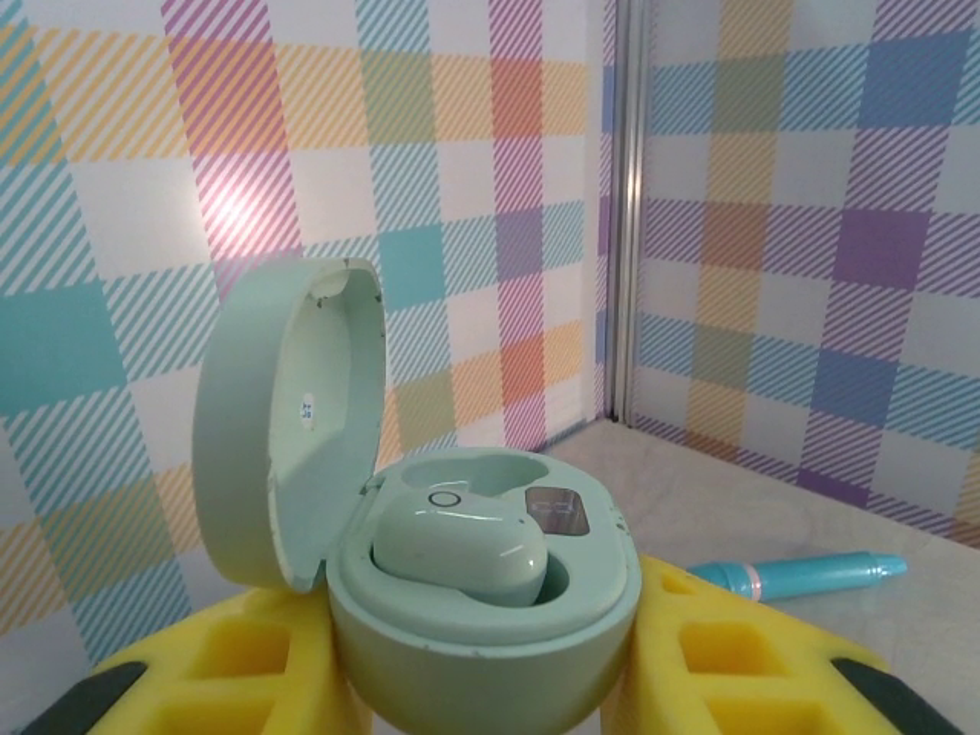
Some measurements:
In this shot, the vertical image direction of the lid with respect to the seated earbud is up.
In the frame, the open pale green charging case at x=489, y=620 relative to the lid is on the right.
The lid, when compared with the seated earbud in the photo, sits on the left.
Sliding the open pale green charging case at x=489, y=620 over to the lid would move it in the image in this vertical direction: up.
